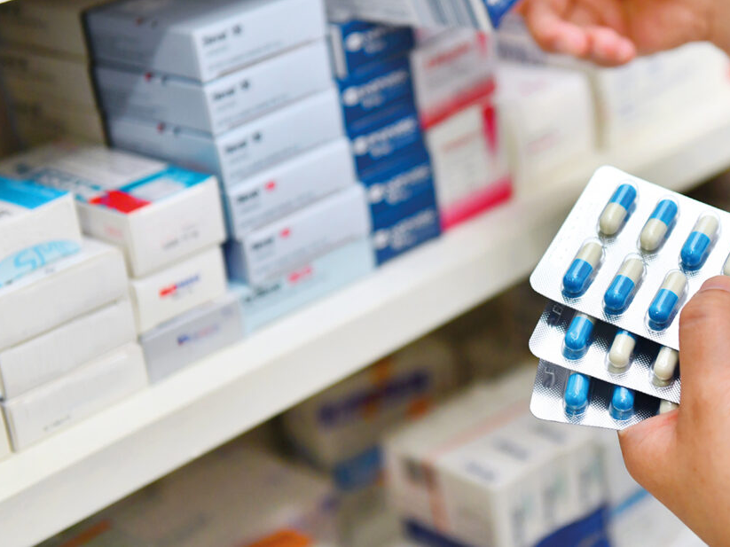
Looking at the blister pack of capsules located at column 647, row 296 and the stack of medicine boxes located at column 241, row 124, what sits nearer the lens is the blister pack of capsules.
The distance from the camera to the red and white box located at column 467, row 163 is 82 cm.
